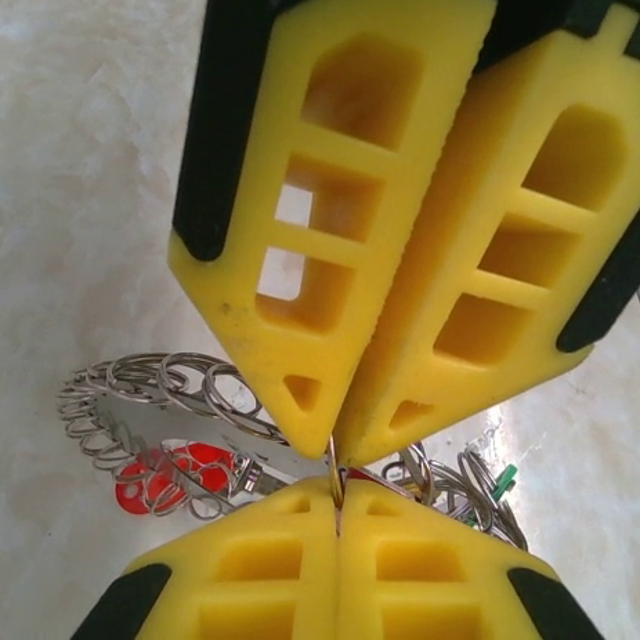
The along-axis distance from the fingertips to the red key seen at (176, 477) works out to 0.097 m.
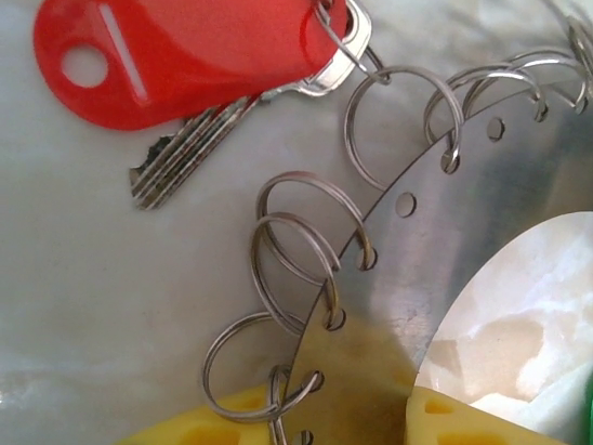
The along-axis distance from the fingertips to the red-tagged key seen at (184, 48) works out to 0.005 m.
